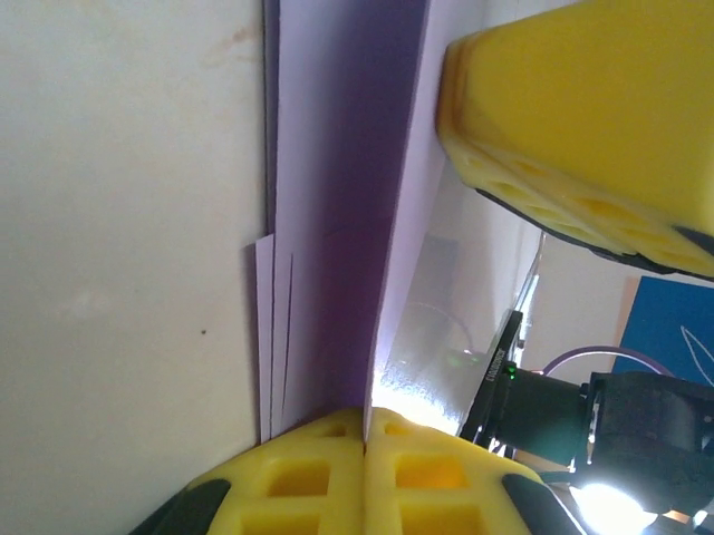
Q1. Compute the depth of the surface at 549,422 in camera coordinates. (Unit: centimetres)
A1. 32.0 cm, roughly.

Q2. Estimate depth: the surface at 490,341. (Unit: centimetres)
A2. 33.1 cm, roughly.

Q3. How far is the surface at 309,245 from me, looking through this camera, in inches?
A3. The depth is 3.0 in.

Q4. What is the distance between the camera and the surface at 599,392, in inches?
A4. Maybe 12.4 in.

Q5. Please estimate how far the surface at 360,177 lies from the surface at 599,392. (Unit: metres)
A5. About 0.308 m.

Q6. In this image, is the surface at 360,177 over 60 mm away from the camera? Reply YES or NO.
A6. YES

